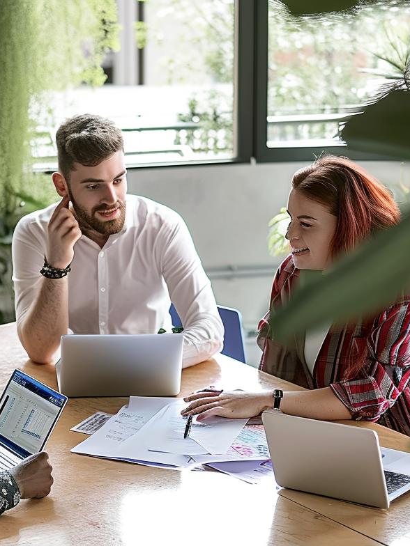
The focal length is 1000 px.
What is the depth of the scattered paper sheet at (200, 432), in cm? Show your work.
Edge pixels: (148, 423), (238, 435)
True span ≈ 21.3 cm
Apparent span = √((238 − 148)² + (435 − 423)²) = 91 px
Depth = focal length × true span ÷ apparent span = 1000 × 21.3 ÷ 91 = 234.1 cm
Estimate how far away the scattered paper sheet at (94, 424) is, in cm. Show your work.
Edge pixels: (69, 429), (113, 414)
True span ≈ 11.5 cm
Apparent span = √((113 − 69)² + (429 − 414)²) = 46 px
Depth = focal length × true span ÷ apparent span = 1000 × 11.5 ÷ 46 = 250.0 cm
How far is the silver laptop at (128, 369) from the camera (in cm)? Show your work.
Edge pixels: (56, 366), (182, 364)
True span ≈ 33.3 cm
Apparent span = √((182 − 56)² + (366 − 364)²) = 126 px
Depth = focal length × true span ÷ apparent span = 1000 × 33.3 ÷ 126 = 264.3 cm
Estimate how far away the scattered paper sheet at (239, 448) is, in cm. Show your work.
Edge pixels: (191, 456), (269, 452)
True span ≈ 17.5 cm
Apparent span = √((269 − 191)² + (456 − 452)²) = 78 px
Depth = focal length × true span ÷ apparent span = 1000 × 17.5 ÷ 78 = 224.4 cm
